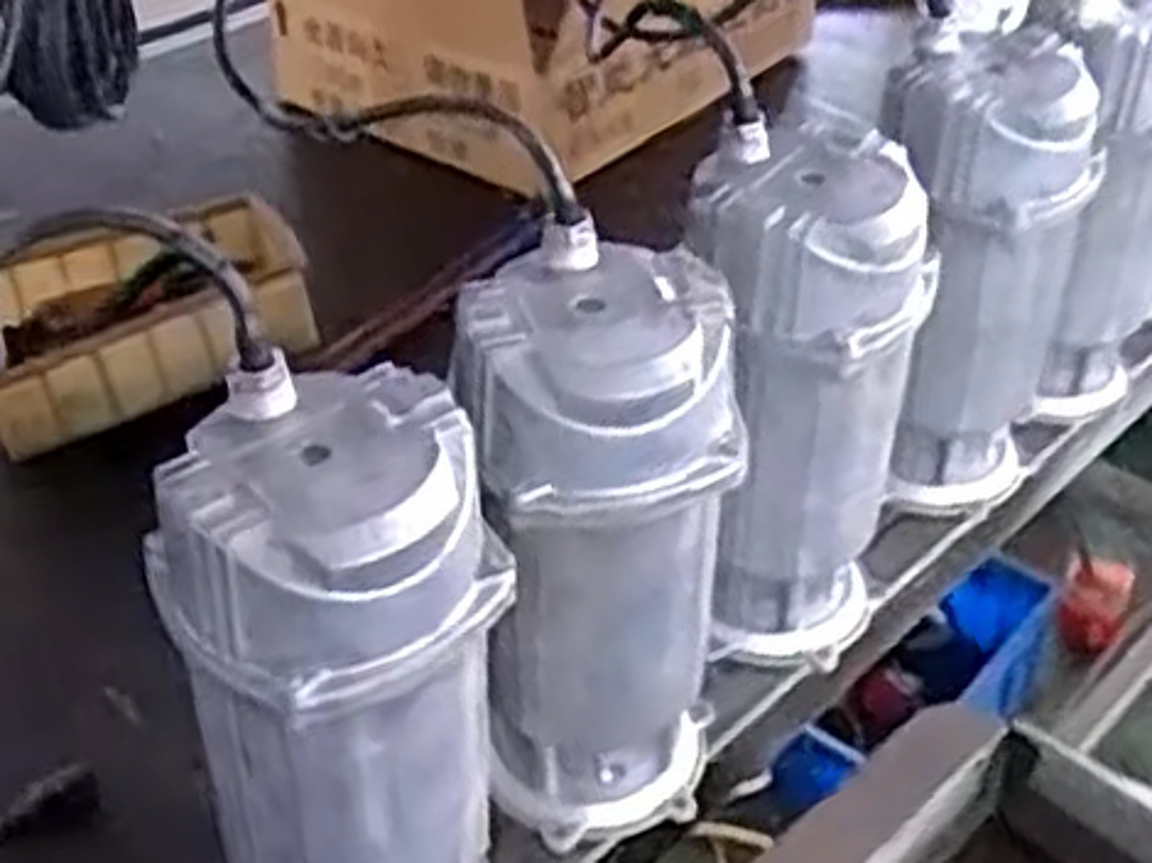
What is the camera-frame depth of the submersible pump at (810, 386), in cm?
85.3
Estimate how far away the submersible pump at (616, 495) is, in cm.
75.3
